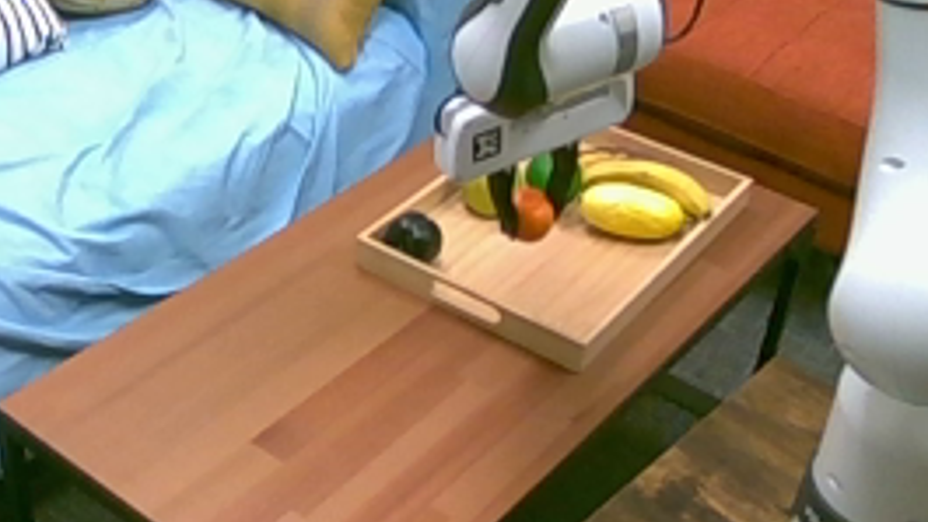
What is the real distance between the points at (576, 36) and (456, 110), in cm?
18.4
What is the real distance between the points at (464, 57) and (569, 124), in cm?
22.1
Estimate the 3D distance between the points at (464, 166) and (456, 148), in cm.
2.2
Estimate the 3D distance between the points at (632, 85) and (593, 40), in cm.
22.3
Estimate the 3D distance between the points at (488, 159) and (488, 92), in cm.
18.1
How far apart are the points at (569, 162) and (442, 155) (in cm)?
14.1
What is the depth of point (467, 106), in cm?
124.7
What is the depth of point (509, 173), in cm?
130.8
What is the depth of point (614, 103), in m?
1.306
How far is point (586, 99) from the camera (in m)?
1.292
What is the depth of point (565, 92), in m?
1.102
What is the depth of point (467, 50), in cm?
110.9
